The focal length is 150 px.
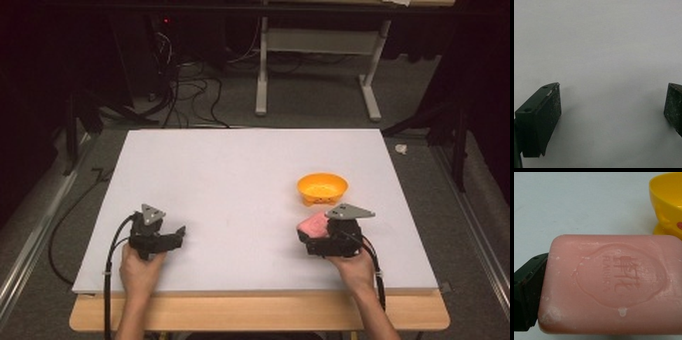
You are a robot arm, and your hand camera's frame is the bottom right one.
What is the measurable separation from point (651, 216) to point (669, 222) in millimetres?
68

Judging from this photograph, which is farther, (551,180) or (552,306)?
(551,180)

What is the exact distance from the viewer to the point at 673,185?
0.540 ft

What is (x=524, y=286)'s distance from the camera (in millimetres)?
64

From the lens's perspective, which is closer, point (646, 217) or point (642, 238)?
point (642, 238)

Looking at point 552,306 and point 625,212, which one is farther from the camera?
point 625,212

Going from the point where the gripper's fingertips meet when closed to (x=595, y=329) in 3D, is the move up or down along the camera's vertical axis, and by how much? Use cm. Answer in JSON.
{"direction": "down", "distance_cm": 2.5}

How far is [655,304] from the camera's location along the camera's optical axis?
2.62 inches

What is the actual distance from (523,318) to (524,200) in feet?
0.767

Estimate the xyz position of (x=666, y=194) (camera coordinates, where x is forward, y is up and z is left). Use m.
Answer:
(0.167, 0.068, -0.076)

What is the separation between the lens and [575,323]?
65 mm

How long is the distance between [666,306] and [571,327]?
1.66 inches

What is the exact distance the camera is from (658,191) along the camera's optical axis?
16.2cm

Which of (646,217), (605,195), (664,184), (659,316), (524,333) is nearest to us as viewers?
(659,316)

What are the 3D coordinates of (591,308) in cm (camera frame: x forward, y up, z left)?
(6.6, -2.3, 0.3)

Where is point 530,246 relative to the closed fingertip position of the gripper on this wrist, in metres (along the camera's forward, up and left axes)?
(0.079, 0.018, 0.095)

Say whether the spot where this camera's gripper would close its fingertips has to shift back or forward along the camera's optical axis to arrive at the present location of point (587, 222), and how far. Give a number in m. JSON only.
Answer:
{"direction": "forward", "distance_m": 0.095}

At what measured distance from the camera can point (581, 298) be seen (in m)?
0.068

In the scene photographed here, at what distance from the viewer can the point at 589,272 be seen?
7.4cm

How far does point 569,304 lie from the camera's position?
0.222ft

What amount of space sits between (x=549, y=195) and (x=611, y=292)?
0.231m

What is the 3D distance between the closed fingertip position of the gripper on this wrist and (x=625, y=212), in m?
0.123

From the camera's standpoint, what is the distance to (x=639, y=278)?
0.071 metres

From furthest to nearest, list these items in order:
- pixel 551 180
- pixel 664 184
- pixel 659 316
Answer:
pixel 551 180 > pixel 664 184 > pixel 659 316

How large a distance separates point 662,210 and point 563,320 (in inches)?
4.96

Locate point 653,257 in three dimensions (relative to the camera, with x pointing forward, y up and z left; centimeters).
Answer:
(7.7, -0.1, -2.8)
